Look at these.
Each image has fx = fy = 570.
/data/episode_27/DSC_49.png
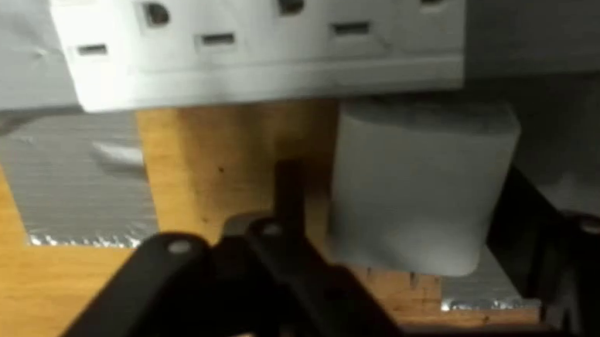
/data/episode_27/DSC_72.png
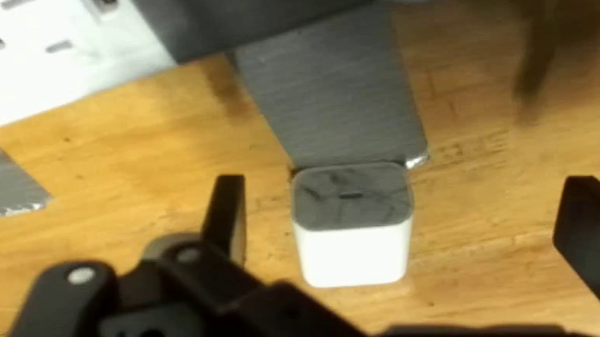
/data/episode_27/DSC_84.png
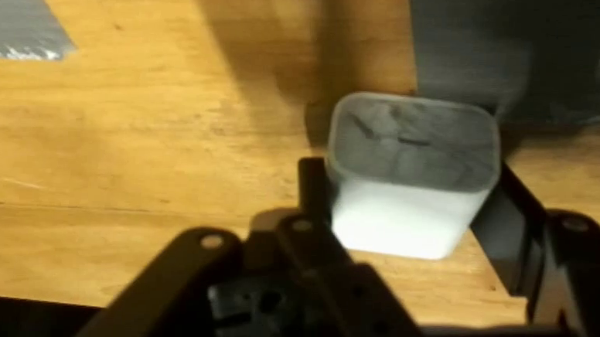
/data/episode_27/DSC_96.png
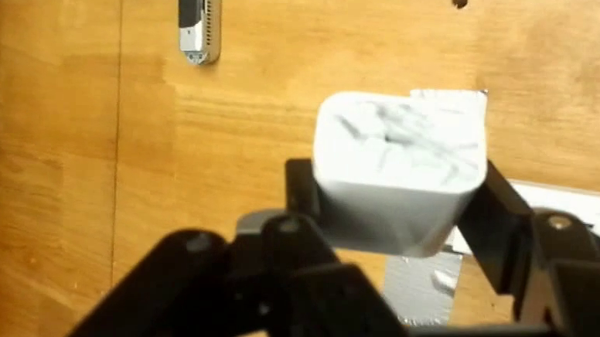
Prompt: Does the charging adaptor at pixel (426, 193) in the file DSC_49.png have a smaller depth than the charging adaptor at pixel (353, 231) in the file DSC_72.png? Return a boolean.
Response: true

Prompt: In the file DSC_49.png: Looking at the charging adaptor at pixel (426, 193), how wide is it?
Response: 4.0 cm

